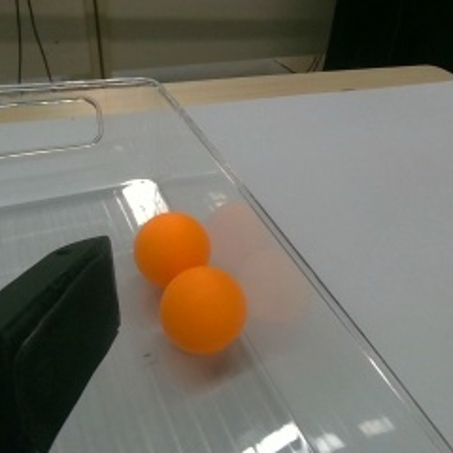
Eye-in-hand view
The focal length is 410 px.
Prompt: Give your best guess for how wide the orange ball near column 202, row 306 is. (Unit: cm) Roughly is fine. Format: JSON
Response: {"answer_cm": 4}

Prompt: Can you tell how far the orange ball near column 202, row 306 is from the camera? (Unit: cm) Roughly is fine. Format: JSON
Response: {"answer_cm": 18}

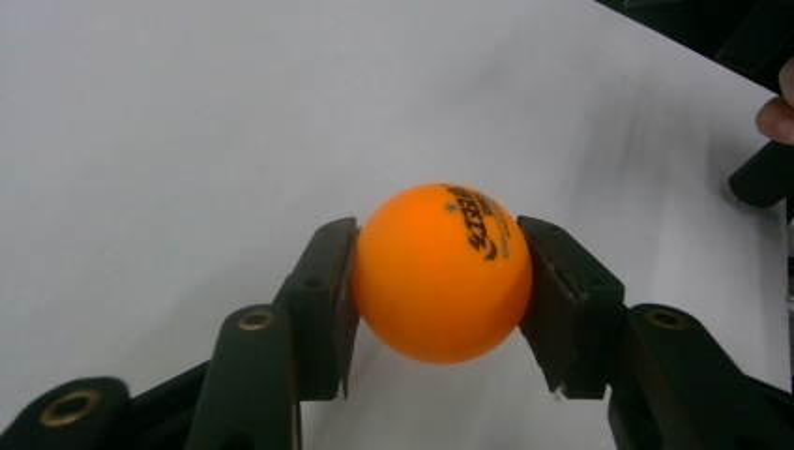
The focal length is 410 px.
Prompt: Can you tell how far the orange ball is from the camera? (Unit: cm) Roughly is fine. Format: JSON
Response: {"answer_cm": 6}

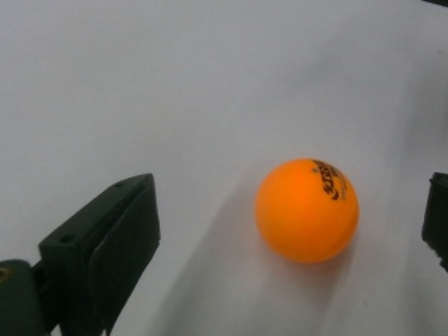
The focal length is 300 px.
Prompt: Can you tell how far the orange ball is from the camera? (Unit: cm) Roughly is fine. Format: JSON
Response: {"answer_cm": 10}

